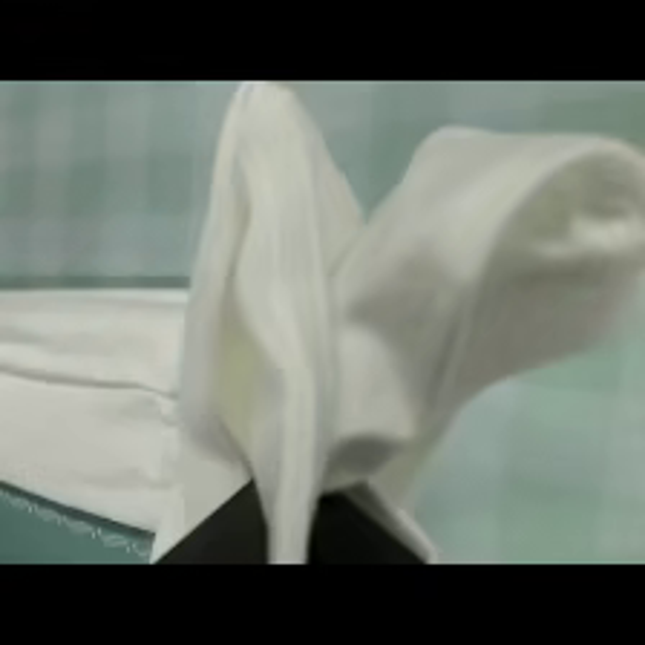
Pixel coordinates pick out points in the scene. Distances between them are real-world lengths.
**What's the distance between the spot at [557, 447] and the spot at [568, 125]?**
My estimate is 12.7 centimetres.

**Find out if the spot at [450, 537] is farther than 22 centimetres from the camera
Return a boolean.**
True

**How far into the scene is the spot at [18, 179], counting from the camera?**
Somewhere near 48.8 centimetres.

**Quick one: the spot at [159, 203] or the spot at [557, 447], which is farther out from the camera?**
That's the spot at [159, 203].

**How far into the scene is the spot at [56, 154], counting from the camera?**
I'd say 45.8 centimetres.

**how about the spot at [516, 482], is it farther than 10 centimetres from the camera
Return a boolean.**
True

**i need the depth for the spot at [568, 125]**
About 25.8 centimetres from the camera.

